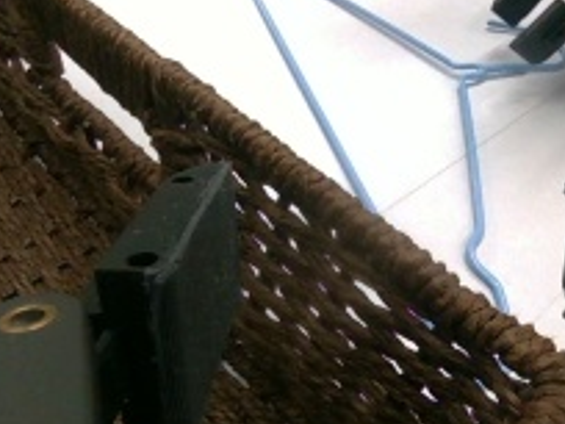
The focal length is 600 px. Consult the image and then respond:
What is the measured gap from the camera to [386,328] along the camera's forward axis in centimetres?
15.0

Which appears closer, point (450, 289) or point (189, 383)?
point (189, 383)

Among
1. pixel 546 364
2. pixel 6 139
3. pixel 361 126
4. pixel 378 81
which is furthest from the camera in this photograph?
pixel 378 81

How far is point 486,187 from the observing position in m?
0.320

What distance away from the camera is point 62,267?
10.74 inches

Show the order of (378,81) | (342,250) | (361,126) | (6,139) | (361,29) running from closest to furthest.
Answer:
1. (342,250)
2. (6,139)
3. (361,126)
4. (378,81)
5. (361,29)

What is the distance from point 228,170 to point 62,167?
0.701ft

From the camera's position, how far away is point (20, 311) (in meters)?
0.082

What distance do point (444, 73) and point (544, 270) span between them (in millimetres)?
164

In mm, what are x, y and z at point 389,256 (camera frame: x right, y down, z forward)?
(25, 10, 135)

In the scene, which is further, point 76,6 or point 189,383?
point 76,6

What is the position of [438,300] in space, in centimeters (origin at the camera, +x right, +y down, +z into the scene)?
(3.4, 1.9, 12.8)

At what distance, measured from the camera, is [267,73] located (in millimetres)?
382

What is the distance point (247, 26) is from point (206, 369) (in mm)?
354

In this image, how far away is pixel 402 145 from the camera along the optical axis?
0.339 m

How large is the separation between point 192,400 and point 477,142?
29.5cm

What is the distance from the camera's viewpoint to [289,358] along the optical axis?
19.5 cm

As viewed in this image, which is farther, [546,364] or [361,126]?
[361,126]

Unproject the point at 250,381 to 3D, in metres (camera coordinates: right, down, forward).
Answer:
(-0.012, 0.066, 0.232)

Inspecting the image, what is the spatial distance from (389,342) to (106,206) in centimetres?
16.3

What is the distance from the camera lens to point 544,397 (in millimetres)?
107

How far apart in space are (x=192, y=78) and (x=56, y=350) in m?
0.123

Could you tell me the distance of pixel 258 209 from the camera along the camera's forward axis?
0.580 ft
